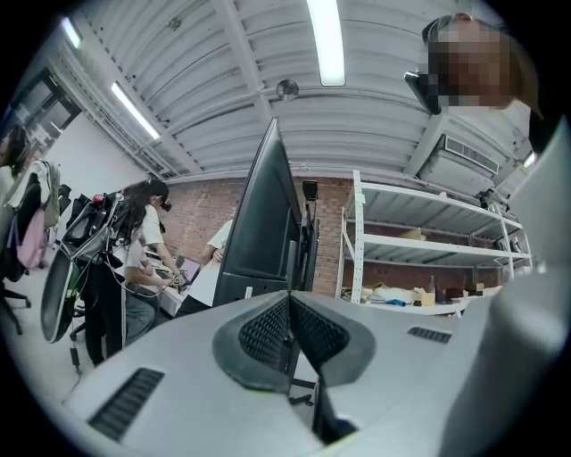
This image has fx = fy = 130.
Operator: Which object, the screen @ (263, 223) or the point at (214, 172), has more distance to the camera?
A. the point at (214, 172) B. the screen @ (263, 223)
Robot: A.
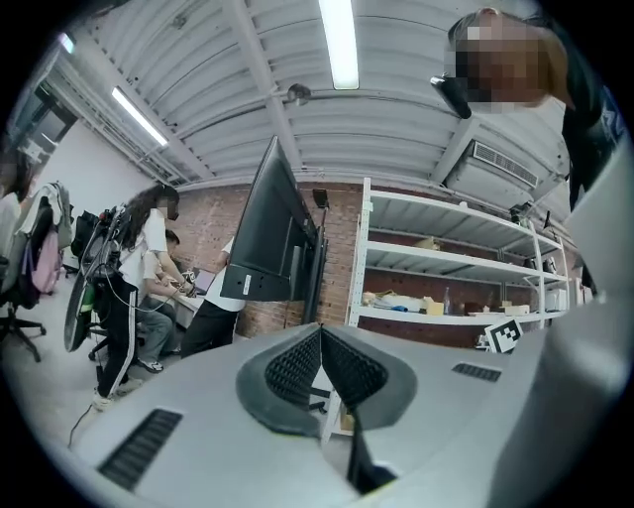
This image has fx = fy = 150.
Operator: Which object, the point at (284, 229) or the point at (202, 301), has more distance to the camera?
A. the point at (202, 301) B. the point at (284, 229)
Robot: A.
